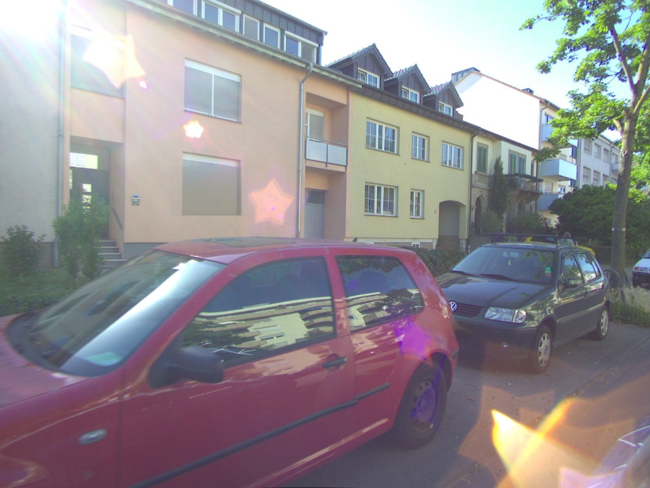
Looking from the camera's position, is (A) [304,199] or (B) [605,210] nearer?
(A) [304,199]

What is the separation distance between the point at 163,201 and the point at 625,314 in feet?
39.7

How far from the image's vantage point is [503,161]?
90.0 ft

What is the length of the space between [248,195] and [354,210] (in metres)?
5.69

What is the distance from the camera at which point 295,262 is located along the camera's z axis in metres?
2.38

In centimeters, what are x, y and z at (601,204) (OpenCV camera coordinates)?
(1726, -237, 2599)

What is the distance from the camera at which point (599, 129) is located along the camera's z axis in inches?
461

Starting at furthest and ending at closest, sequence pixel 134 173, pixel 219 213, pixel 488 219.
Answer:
pixel 488 219
pixel 219 213
pixel 134 173

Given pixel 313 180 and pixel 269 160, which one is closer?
pixel 269 160

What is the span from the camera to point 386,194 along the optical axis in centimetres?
2062

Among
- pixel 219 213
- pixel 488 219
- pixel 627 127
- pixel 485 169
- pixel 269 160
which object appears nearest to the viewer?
pixel 627 127

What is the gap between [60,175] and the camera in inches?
423

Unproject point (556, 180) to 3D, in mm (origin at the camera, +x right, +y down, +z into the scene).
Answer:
(20166, -5327, 36083)

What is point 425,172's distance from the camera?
2248cm

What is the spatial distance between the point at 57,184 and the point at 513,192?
86.4ft

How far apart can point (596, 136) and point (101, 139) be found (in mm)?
14317

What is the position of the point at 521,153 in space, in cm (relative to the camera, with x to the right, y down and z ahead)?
(1397, -623, 2940)

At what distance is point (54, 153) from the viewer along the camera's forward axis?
10710 mm

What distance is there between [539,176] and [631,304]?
950 inches

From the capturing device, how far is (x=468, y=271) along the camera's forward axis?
18.6 ft

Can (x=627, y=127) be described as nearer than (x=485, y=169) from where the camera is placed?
Yes

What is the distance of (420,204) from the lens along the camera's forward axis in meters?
22.8

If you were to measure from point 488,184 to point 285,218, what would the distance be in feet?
56.4
